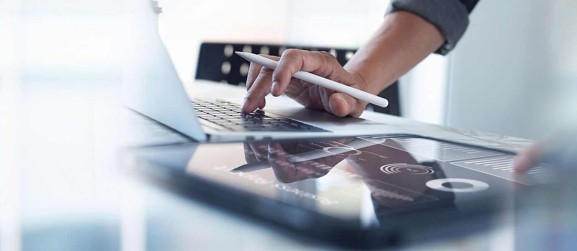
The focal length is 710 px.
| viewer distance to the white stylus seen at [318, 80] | 688 mm. |
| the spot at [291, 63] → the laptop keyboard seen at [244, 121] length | 84 mm. |
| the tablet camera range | 438 mm. |
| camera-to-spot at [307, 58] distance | 715 mm. |
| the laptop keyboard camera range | 645 mm. |
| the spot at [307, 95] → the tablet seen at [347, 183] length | 381 mm. |
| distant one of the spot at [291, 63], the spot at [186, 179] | The spot at [291, 63]. |
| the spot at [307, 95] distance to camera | 813 mm. |
